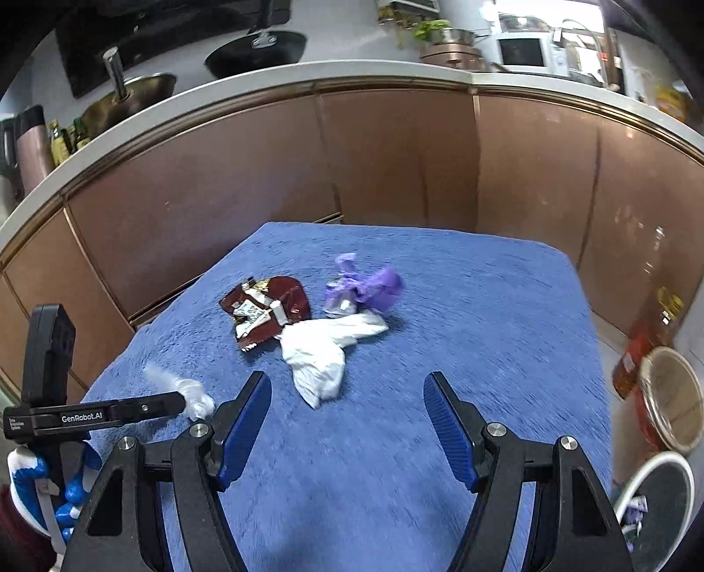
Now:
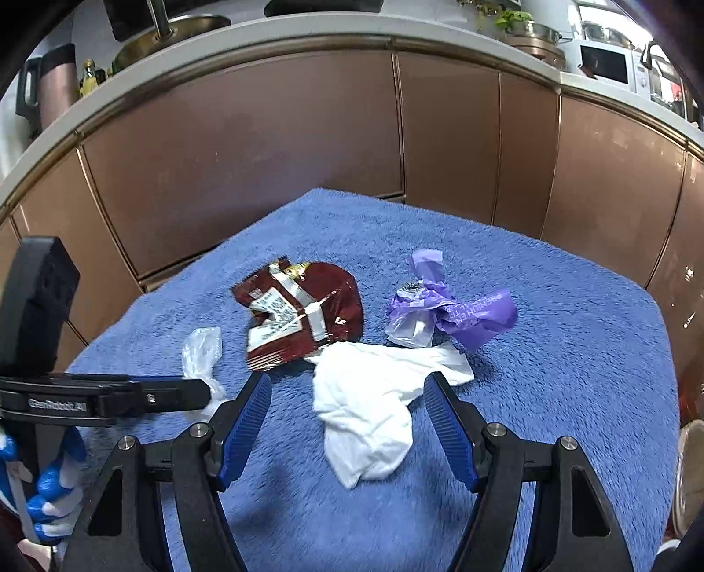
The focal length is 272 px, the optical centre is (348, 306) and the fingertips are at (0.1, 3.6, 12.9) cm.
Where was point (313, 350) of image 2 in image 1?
[280, 331]
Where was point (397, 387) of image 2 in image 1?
[332, 337]
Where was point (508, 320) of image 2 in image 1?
[396, 284]
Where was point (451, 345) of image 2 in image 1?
[369, 311]
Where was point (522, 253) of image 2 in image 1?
[429, 243]
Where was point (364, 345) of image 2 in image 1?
[312, 321]
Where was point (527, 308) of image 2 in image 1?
[429, 279]
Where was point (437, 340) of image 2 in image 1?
[360, 309]
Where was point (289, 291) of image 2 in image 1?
[258, 300]
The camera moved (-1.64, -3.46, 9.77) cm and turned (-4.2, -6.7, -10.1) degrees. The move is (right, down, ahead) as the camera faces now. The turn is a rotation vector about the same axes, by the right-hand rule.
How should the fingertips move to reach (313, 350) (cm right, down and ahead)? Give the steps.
Match in image 1: (280, 331)
Lens distortion: small
Corrected for the turn = (280, 331) rotated by (4.2, 6.7, 10.1) degrees = (311, 302)
Disparity in y = 302 - 350 = -48 px
Pixels from centre = 302 - 306 = -4 px
Depth = (focal length × move down - pixels from centre × move ahead) / disparity = (272 × (-3.46) - (-4) × 9.77) / (-48) = (-941.12 - (-39.08)) / (-48) = -902.04 / (-48) = 18.8 cm
Right of the camera = (x - centre x) × depth / focal length = (313 - 348) × 18.8 / 272 = -2.4 cm
Down from the camera = (y - centre y) × depth / focal length = (350 - 306) × 18.8 / 272 = 3.0 cm
From the fingertips = (right, down, depth) - fingertips = (-2.4, 3.0, 18.8) - (0.1, 3.6, 12.9) = (-2.5, -0.6, 5.9) cm
Would the fingertips close on that exact spot? no
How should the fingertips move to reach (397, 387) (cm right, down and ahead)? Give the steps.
Match in image 1: (332, 337)
Lens distortion: small
Corrected for the turn = (332, 337) rotated by (4.2, 6.7, 10.1) degrees = (360, 317)
Disparity in y = 317 - 387 = -70 px
Pixels from centre = 317 - 306 = 11 px
Depth = (focal length × move down - pixels from centre × move ahead) / disparity = (272 × (-3.46) - 11 × 9.77) / (-70) = (-941.12 - 107.47) / (-70) = -1048.59 / (-70) = 15.0 cm
Right of the camera ≈ 2.9 cm
Down from the camera ≈ 4.7 cm
From the fingertips = (right, down, depth) - fingertips = (2.9, 4.7, 15.0) - (0.1, 3.6, 12.9) = (2.8, 1.1, 2.1) cm
Would the fingertips close on that exact spot? no
